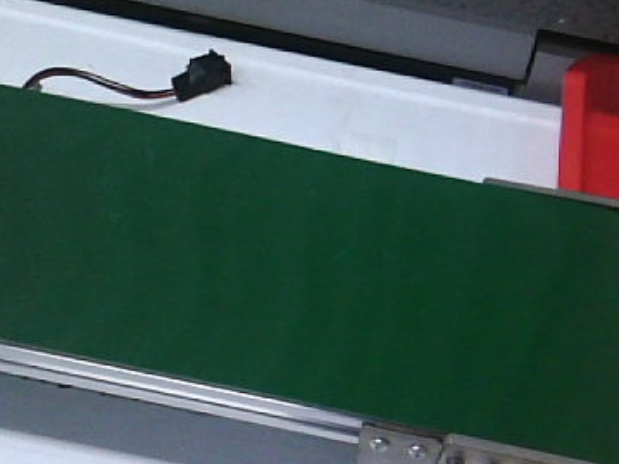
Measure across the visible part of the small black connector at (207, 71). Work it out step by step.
Actual size ≈ 3.8 cm
Endpoints: (173, 86), (227, 63)
Size in the image = sqrt((227 - 173)^2 + (86 - 63)^2) = 59 px
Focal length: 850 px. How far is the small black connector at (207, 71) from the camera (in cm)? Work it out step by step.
Distance = focal length * actual size / size in the image = 850 * 3.8 / 59 = 54.7 cm
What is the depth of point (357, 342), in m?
0.357
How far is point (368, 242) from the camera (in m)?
0.390
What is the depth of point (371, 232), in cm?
39.4
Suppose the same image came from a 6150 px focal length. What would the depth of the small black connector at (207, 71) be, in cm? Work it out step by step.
Distance = focal length * actual size / size in the image = 6150 * 3.8 / 59 = 396.1 cm
